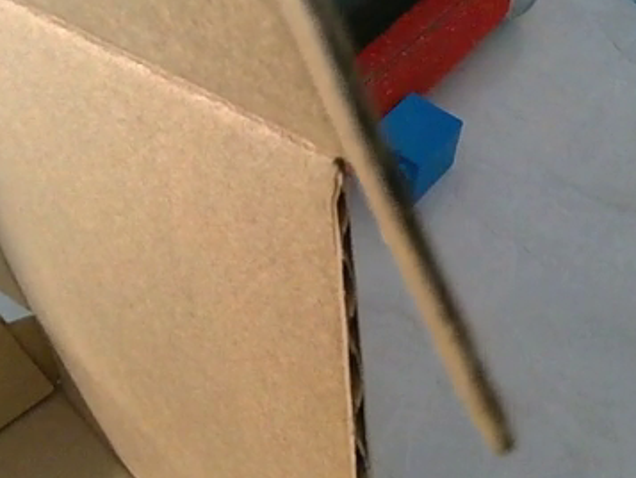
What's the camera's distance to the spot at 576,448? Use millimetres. 279
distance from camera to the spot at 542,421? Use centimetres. 28.6
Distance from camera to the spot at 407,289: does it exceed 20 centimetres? yes
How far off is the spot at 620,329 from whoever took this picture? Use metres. 0.313
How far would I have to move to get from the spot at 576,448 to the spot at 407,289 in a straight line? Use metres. 0.102
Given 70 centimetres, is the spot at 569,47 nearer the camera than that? yes
